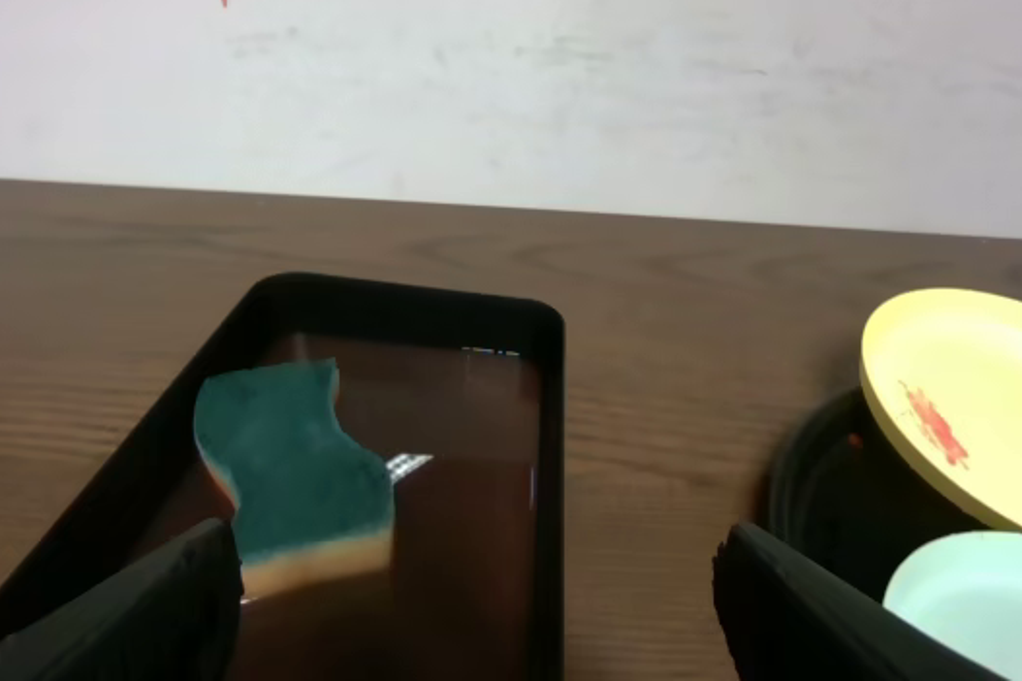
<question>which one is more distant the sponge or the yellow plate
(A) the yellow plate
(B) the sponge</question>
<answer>(A) the yellow plate</answer>
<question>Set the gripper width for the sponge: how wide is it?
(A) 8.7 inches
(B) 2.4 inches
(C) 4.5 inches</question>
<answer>(B) 2.4 inches</answer>
